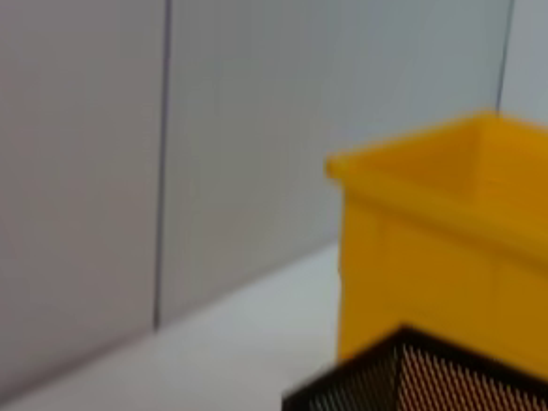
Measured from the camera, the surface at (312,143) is 70.1 centimetres away.
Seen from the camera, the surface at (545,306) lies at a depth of 47.3 centimetres.
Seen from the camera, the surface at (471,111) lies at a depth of 86.8 centimetres.
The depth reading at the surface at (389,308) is 53.4 centimetres.
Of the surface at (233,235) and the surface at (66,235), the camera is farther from the surface at (233,235).
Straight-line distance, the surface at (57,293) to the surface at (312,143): 20.5 centimetres.
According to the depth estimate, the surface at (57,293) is 56.1 centimetres from the camera.
